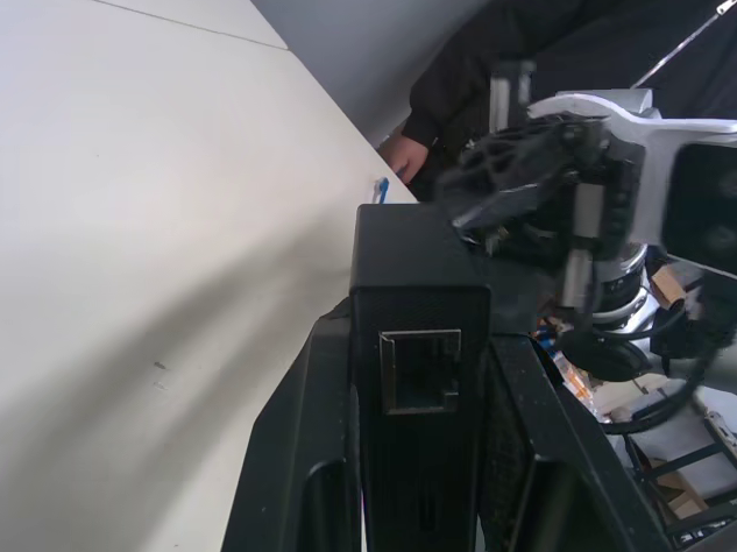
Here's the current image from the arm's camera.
the surface at <5, 252> depth from viewpoint (cm) = 16.4
distance camera to the surface at <18, 472> (cm) = 13.1
camera-to-surface at <590, 296> distance (cm) = 17.5
the surface at <39, 424> depth estimate (cm) = 14.2
the surface at <674, 243> camera range (cm) = 15.7
the surface at <266, 259> vs the surface at <360, 393> depth delta (cm) = 21.1
true distance the surface at <5, 252> to the surface at <360, 393> (cm) = 16.0
